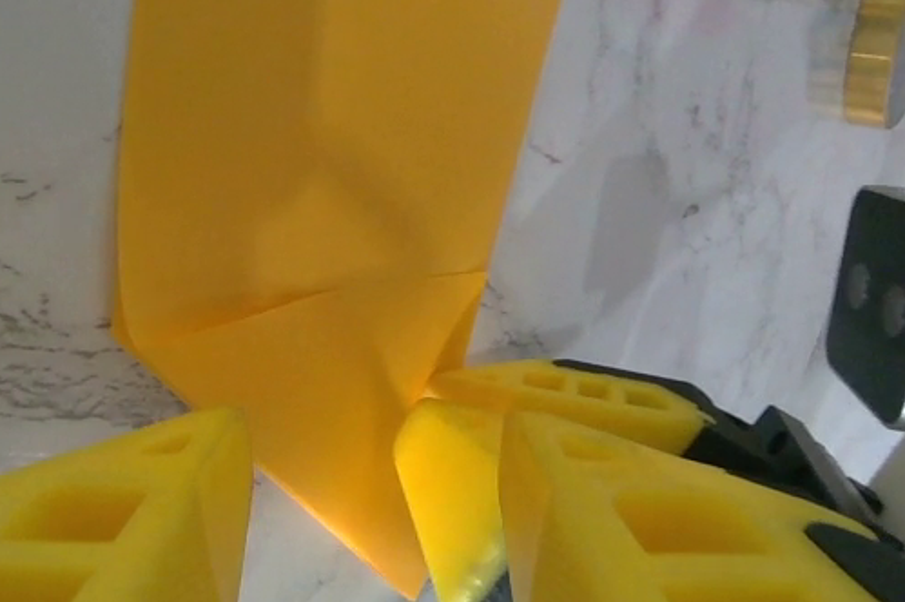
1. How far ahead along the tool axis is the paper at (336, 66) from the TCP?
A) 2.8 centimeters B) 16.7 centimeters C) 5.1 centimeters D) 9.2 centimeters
C) 5.1 centimeters
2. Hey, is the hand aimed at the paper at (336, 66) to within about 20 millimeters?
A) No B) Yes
A) No
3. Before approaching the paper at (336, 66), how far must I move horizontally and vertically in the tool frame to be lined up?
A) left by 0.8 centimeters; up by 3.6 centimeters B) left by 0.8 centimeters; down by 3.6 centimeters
A) left by 0.8 centimeters; up by 3.6 centimeters
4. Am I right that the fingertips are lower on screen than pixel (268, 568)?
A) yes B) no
B) no
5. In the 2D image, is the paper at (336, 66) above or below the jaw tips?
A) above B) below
A) above
